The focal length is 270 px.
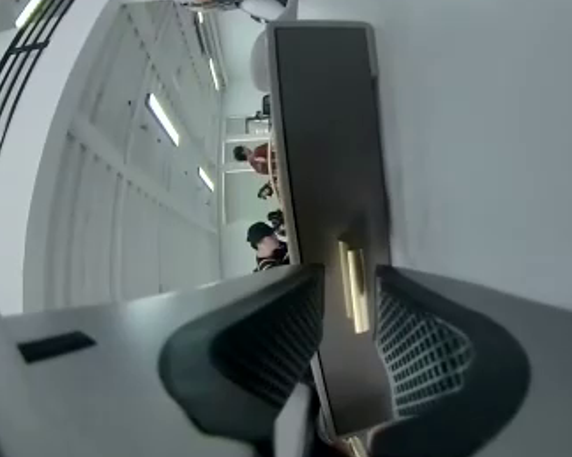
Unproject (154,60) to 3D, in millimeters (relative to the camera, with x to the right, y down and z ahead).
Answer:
(-2162, -2355, 3507)

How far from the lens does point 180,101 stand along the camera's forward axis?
4740mm

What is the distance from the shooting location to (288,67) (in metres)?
0.106

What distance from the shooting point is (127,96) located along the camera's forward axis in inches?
119.69

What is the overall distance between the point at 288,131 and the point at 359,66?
46 millimetres

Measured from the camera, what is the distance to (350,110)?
11.1cm

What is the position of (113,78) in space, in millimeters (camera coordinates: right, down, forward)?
(-2121, -1550, 2674)

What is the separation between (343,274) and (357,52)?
11.1 centimetres

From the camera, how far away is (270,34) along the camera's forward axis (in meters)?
0.101

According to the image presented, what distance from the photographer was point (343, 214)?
0.420 feet

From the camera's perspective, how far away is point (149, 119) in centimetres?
361.6

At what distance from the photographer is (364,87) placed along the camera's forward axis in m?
0.107

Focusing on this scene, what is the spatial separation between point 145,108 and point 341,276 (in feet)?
13.804

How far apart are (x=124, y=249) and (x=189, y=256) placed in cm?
209.8

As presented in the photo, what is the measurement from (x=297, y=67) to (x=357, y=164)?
0.054 m

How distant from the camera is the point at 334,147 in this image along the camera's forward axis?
0.386 ft

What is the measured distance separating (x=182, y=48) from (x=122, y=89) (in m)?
2.433

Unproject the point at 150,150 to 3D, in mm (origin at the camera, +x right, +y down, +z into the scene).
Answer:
(-2040, -1026, 3832)
